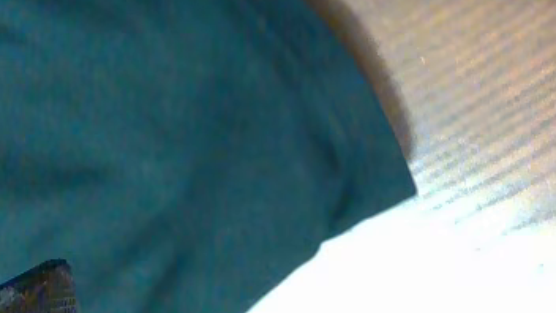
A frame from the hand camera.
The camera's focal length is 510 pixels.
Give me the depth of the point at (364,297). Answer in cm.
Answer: Looks like 20.9 cm.
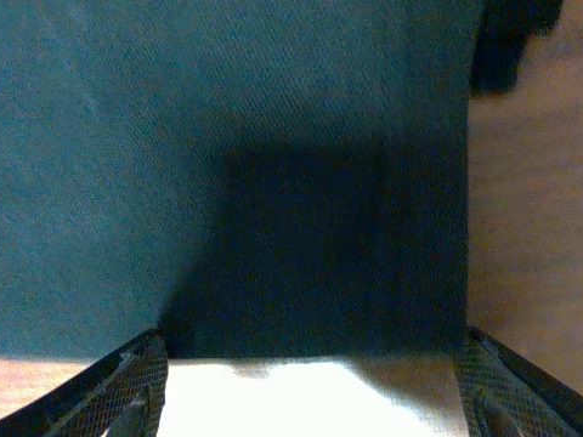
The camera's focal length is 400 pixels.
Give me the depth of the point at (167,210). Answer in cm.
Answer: Looks like 10.4 cm.
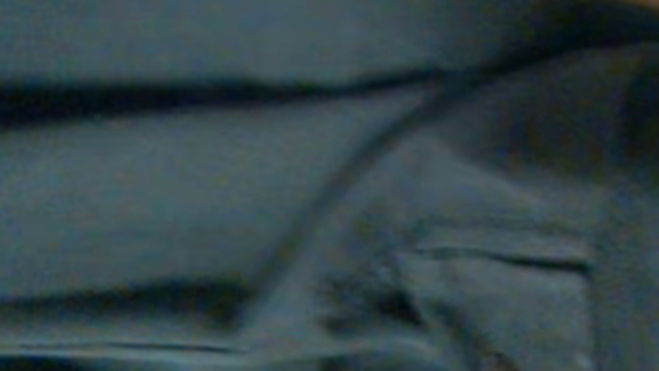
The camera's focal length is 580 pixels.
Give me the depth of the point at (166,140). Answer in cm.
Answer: Looks like 19.0 cm.
